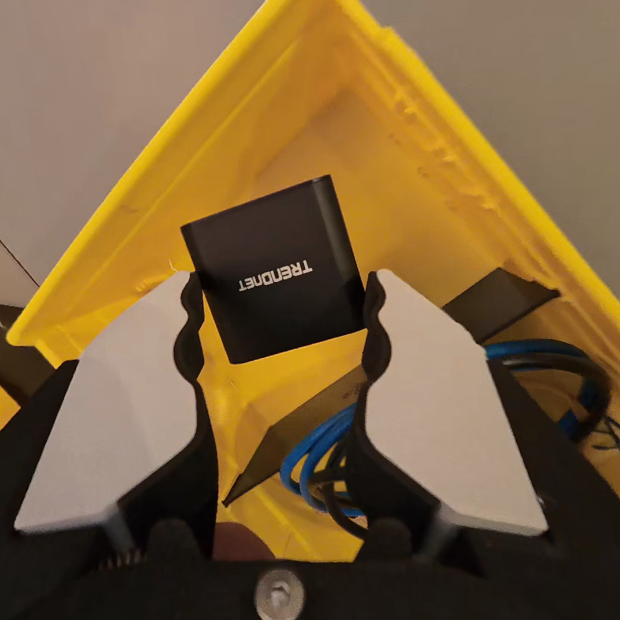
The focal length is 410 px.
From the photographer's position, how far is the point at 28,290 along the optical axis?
32.4 centimetres

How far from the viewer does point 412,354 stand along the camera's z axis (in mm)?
93

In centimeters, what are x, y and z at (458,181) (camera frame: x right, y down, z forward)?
(6.1, -5.3, 17.7)

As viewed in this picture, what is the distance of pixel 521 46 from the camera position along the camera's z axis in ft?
0.695

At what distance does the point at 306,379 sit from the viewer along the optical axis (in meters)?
0.283

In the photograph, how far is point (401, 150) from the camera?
0.760ft

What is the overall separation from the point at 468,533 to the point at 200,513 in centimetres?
16.0

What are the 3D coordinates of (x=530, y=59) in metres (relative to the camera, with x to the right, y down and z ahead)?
(0.107, -0.123, 0.213)

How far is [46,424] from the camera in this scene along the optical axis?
7.2 cm

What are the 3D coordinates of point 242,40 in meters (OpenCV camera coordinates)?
(-0.023, -0.090, 0.137)

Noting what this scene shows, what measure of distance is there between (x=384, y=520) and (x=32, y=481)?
0.179ft

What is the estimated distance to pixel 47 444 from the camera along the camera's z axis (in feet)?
0.223

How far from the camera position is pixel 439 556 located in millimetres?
66

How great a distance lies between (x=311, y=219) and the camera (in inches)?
5.16
